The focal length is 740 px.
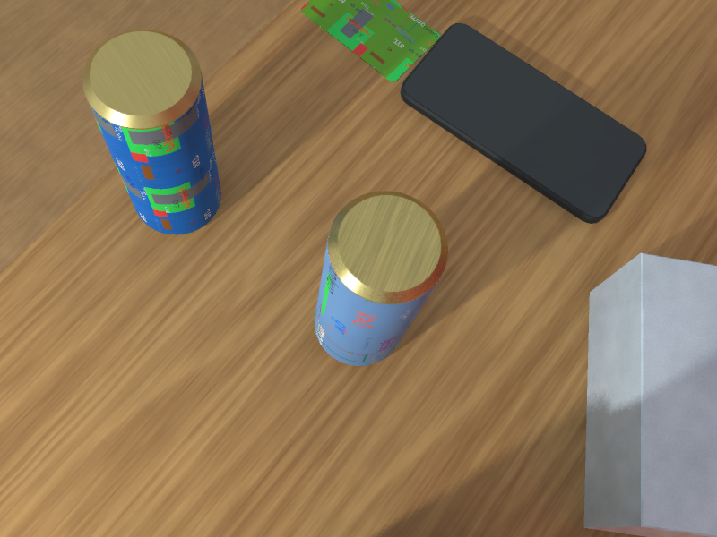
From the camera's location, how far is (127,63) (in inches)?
13.20

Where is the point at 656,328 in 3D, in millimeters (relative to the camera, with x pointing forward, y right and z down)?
(386, 155, 32)

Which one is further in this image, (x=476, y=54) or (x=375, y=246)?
(x=476, y=54)

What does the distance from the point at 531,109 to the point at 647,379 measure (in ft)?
0.678

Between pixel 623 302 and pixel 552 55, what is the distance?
0.670ft

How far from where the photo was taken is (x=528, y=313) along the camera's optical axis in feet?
1.502

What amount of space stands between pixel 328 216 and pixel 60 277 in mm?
164

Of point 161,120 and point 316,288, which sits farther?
point 316,288

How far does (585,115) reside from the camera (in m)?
0.502

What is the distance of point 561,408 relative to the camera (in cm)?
44.0

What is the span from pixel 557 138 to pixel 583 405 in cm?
17.7

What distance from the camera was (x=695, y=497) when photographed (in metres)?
0.358

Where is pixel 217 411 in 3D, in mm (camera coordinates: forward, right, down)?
(419, -80, 81)

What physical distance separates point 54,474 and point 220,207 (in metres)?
0.180

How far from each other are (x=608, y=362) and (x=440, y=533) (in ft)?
0.441

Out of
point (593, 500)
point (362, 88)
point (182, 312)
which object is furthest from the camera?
point (362, 88)

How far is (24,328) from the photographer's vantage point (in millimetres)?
423

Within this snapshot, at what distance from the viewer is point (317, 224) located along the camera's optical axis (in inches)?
18.25

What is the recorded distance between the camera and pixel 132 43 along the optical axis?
1.112 ft

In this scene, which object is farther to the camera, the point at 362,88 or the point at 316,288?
the point at 362,88

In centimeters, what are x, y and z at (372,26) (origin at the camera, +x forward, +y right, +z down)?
(51.7, 1.0, -17.0)

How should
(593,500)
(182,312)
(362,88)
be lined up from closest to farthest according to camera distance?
(593,500)
(182,312)
(362,88)

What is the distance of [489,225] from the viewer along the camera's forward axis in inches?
18.73
